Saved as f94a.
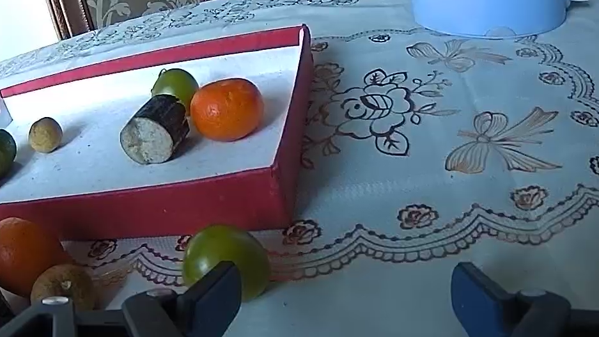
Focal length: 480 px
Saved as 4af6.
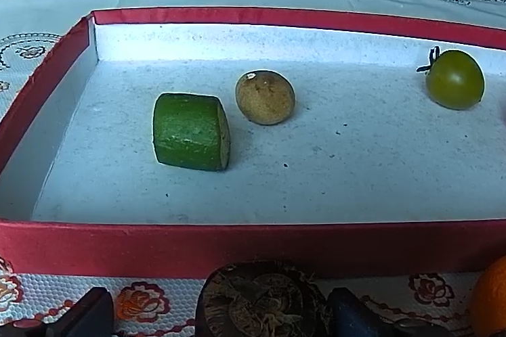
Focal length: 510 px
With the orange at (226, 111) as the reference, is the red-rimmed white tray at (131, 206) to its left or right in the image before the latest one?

left

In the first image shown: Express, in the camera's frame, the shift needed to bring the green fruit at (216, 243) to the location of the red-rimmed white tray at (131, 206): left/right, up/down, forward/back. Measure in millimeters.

left by 51 / up by 9 / forward by 34

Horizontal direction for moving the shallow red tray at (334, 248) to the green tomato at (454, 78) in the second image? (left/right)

right

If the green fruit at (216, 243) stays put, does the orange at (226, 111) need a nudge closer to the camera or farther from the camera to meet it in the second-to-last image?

closer

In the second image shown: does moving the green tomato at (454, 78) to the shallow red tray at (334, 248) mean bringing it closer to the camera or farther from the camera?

closer

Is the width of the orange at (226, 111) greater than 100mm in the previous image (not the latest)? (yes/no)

no

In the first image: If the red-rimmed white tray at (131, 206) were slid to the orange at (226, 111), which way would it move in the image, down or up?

up

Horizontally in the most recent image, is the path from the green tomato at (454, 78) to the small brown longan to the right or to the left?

left

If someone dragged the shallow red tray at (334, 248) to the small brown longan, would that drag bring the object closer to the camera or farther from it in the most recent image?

farther

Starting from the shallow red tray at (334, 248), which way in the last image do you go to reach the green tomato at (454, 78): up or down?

up

